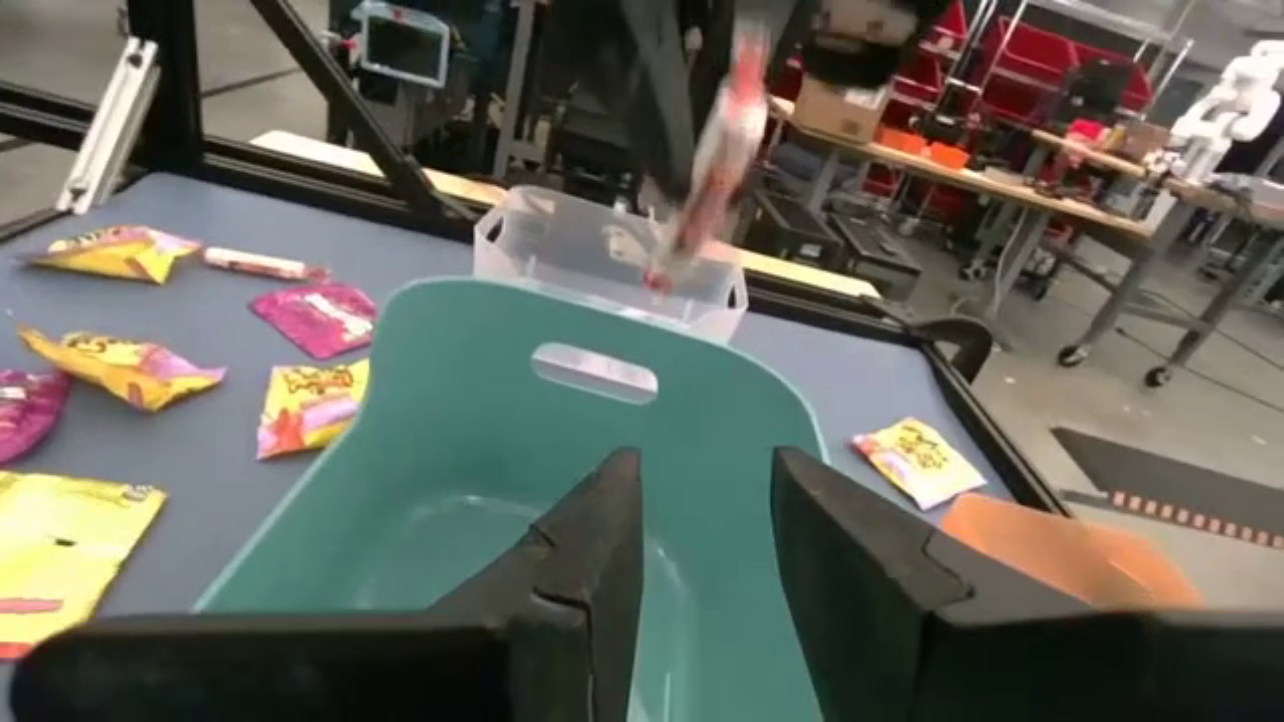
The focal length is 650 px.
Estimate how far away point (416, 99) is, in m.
2.451
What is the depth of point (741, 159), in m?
0.164
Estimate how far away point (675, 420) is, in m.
0.311
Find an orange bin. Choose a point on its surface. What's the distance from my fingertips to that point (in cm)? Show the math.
Where the fingertips would meet: at (709, 474), depth ≈ 10.9 cm
Orange bin: at (1090, 560), depth ≈ 36.1 cm
Ahead = object depth - fingertip depth = 36.1 - 10.9 = 25.2 cm
Right of the fingertips ≈ 23.8 cm
Down from the fingertips ≈ 9.2 cm
Total distance = √(ahead² + right² + down²) = √(25.2² + 23.8² + 9.2²) = 35.9 cm
